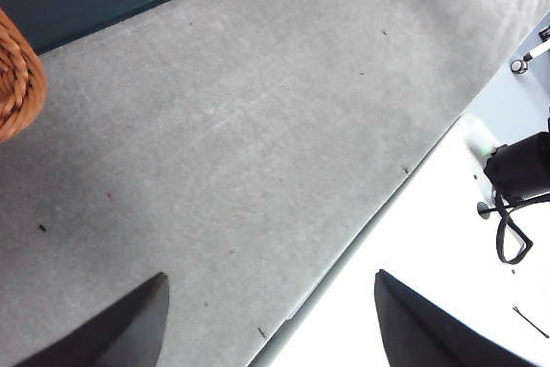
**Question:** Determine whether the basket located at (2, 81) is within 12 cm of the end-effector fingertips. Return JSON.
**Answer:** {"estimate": false}

